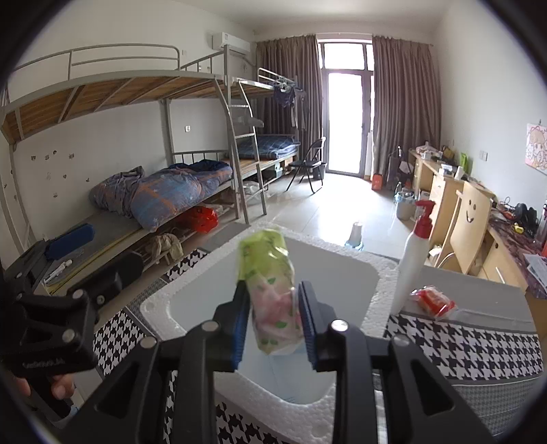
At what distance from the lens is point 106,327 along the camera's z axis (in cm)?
27.2

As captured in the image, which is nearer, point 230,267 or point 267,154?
point 230,267

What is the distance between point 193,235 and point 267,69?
11.086ft

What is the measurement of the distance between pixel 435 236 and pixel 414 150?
189.5 centimetres

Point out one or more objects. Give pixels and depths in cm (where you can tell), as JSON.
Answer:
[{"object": "foam box", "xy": [371, 294]}, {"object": "green tissue pack", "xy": [272, 290], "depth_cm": 9.7}]

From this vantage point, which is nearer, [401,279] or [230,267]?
[230,267]

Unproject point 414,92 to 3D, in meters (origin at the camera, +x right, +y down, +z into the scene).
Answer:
(2.257, -2.265, 2.217)

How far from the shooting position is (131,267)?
10.1 centimetres

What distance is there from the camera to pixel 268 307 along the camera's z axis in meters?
0.094

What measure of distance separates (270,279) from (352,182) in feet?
11.701

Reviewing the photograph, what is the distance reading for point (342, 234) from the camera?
1.957 metres

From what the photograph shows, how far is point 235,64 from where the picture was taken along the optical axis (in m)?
2.736

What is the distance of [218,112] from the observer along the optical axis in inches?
111.21

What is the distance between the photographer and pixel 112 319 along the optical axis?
0.949 feet

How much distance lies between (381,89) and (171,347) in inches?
150.64

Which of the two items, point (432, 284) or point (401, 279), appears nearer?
point (401, 279)

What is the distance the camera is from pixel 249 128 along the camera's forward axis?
190.2 centimetres

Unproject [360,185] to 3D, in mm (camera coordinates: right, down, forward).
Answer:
(1414, -771, 3174)
